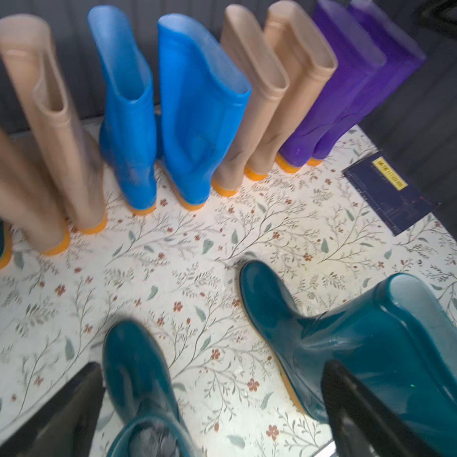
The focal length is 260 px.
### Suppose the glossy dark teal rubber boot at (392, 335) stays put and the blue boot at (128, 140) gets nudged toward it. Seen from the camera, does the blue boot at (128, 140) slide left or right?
right

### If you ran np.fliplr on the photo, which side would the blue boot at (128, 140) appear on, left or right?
right

